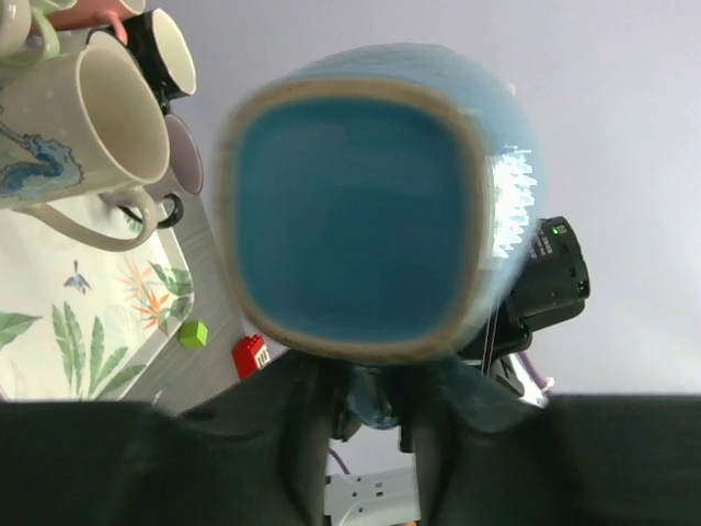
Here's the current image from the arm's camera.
1. Checking: how far is the point at x=257, y=190 from my camera right now?
~8.9 centimeters
2. Let me know the depth of the point at x=699, y=81.
~67.7 centimeters
3. Is the point at x=501, y=162 more distant from the camera than 4.5 centimeters? (yes/no)
yes
4. Estimate how far from the lens the point at x=326, y=21 is.
~70.3 centimeters
5. Give me the range from the camera to the point at x=681, y=168.
~71.3 centimeters
6. How far is the point at x=257, y=190 from the point at x=501, y=162?
~4.4 centimeters
